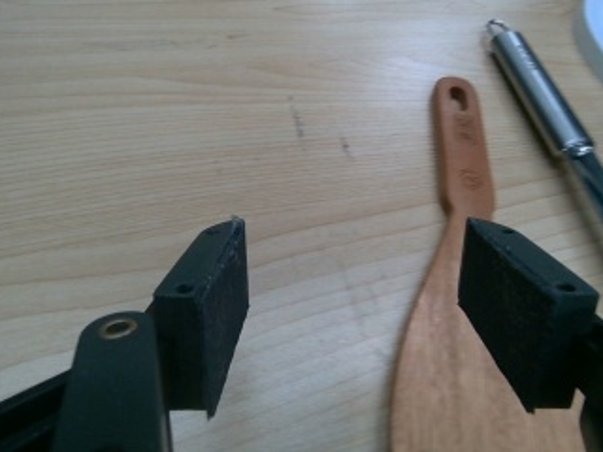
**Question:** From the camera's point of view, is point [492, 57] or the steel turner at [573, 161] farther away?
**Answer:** point [492, 57]

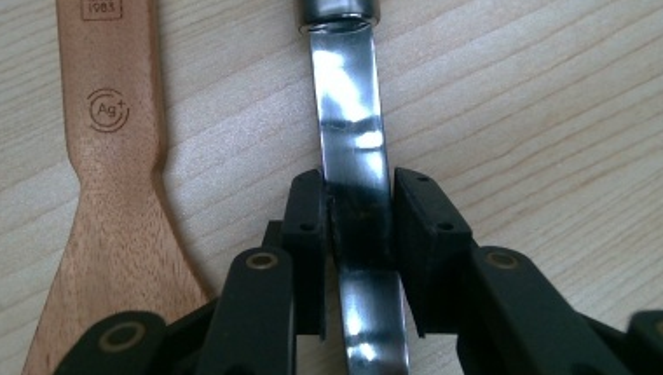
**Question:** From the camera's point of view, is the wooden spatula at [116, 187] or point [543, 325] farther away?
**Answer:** the wooden spatula at [116, 187]

